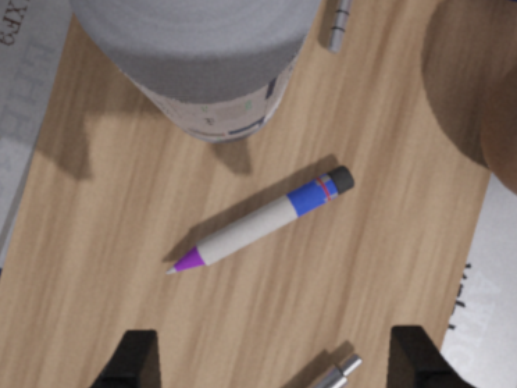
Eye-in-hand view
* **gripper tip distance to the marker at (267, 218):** 3.3 in
